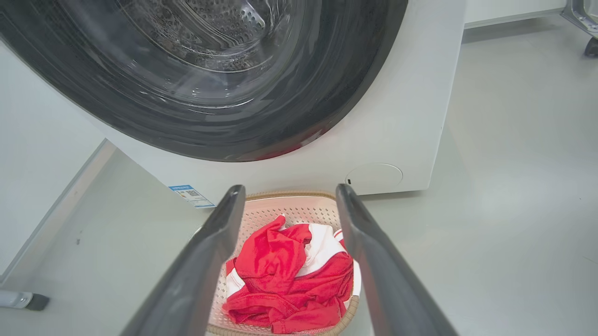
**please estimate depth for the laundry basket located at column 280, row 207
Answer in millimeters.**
459 mm

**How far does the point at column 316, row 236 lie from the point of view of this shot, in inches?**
17.3 in

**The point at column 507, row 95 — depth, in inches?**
24.2 in

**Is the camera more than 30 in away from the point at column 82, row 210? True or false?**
True

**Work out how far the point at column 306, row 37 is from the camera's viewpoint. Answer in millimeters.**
278 mm

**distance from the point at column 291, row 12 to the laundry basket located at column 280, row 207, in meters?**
0.314 m

